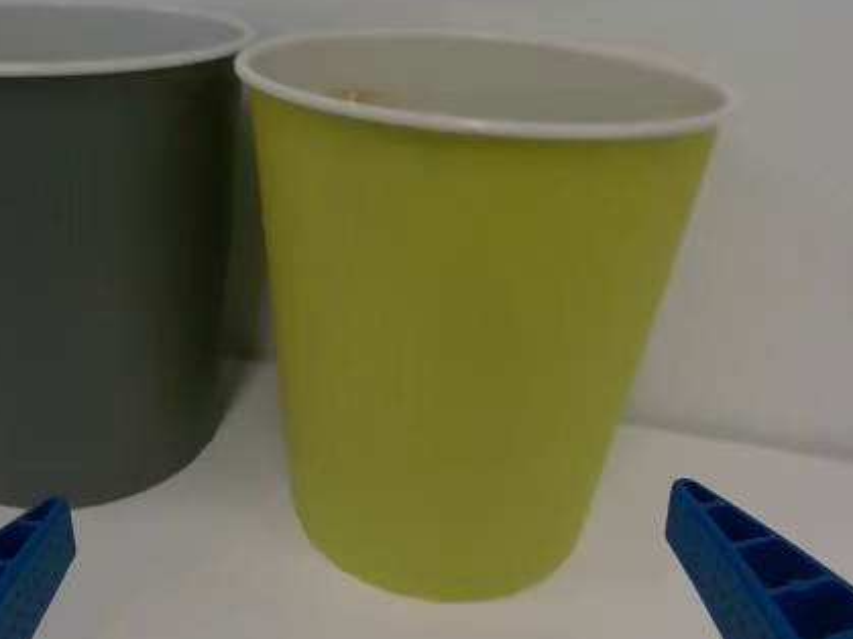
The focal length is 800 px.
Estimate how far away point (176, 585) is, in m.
0.37
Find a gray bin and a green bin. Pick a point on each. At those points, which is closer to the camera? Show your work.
Gray bin: pixel (60, 261), depth ≈ 34.0 cm
Green bin: pixel (469, 338), depth ≈ 29.7 cm
Depths: 29.7 < 34.0
Closer to the camera: green bin
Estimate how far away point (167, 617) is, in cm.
35.4
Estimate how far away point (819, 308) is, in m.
0.46
